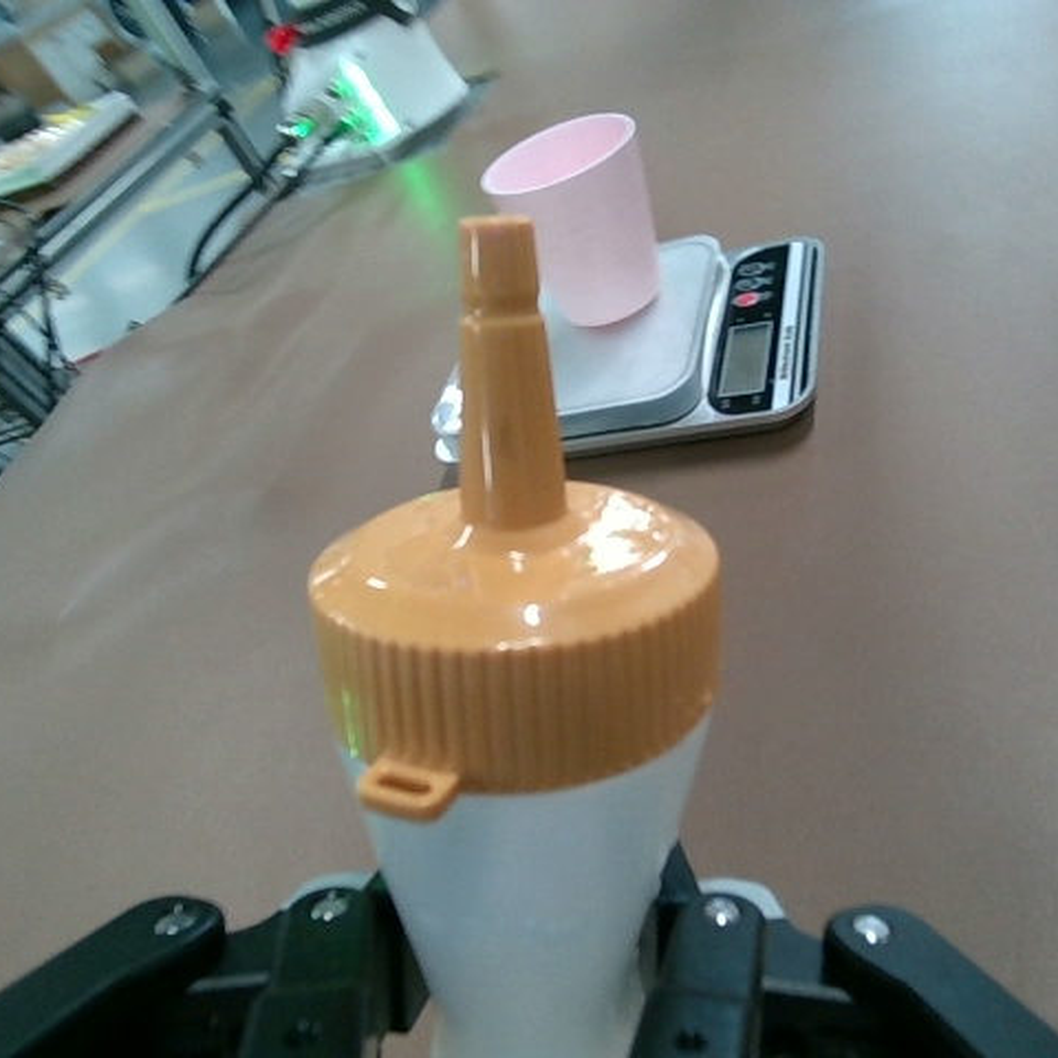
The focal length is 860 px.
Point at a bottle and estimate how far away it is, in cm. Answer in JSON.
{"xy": [521, 618], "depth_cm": 8.8}
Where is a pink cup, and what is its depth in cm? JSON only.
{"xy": [578, 263], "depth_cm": 41.0}
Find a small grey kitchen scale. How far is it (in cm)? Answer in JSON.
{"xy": [717, 358], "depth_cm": 42.0}
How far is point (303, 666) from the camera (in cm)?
41.0
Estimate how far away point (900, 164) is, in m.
0.520
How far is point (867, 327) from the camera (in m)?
0.427
